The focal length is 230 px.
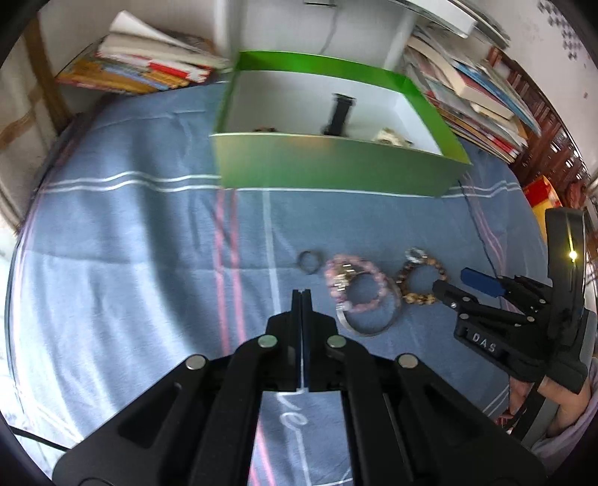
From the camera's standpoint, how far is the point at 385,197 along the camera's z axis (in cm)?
25.2

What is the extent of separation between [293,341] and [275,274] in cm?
11.6

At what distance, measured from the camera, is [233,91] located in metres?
0.236

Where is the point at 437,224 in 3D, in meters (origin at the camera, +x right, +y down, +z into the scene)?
(0.172, -0.016, 0.249)

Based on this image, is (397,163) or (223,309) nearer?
(223,309)

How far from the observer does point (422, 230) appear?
0.241 metres

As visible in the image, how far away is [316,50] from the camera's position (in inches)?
15.34

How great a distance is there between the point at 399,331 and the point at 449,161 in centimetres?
18.4

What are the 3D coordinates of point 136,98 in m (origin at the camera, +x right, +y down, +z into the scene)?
(-0.281, -0.239, 0.266)

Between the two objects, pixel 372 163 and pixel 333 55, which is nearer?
pixel 372 163

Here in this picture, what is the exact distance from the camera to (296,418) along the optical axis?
14.4 cm

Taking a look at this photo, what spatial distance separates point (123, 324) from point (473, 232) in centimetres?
42.6

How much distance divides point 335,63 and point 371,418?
385 mm

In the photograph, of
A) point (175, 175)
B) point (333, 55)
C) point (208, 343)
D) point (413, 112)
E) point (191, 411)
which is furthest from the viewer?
point (333, 55)

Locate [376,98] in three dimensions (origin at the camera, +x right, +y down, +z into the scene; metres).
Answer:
(0.132, -0.240, 0.327)

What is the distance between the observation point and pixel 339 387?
0.065 meters

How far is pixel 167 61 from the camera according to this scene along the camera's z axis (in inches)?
9.25

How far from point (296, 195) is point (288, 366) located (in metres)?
0.185

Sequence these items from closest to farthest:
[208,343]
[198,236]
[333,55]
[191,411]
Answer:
[191,411] < [208,343] < [198,236] < [333,55]

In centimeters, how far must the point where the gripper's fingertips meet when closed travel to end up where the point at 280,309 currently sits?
6.1

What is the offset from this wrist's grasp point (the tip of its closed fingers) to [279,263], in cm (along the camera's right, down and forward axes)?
(-1.7, -1.2, 7.0)

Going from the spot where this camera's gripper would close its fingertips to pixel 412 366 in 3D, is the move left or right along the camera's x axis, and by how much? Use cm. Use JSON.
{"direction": "right", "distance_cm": 3.7}

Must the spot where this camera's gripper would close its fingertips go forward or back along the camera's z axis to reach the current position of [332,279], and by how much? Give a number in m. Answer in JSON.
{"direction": "forward", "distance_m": 0.051}

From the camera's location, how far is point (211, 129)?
257 mm

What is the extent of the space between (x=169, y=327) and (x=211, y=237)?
0.295 ft

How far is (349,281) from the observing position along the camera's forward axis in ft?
0.645

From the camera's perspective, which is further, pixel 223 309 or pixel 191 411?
pixel 223 309
